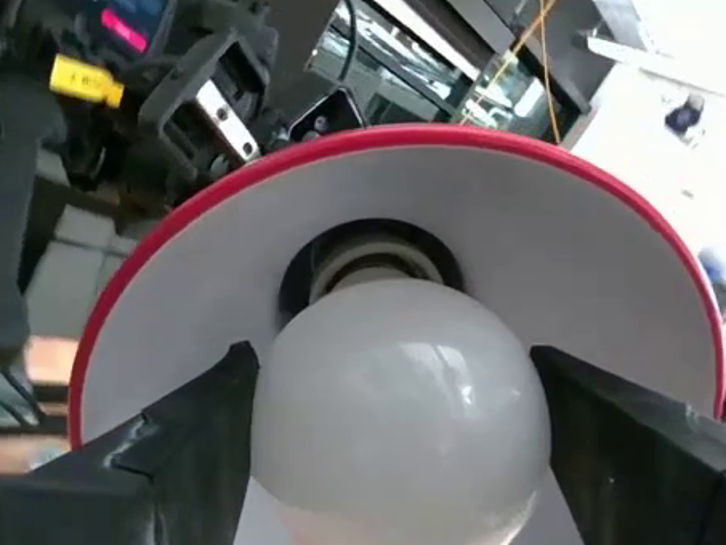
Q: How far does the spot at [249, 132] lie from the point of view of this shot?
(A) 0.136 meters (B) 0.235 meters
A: B
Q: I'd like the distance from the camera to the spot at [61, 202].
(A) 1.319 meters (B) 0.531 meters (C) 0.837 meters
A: C
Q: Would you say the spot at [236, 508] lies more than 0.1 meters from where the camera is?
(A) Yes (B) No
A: B
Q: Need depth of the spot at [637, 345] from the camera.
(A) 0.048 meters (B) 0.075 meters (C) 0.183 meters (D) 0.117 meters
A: D
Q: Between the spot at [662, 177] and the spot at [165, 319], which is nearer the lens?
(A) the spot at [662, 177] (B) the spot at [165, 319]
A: B
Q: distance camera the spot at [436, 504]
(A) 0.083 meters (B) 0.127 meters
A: A
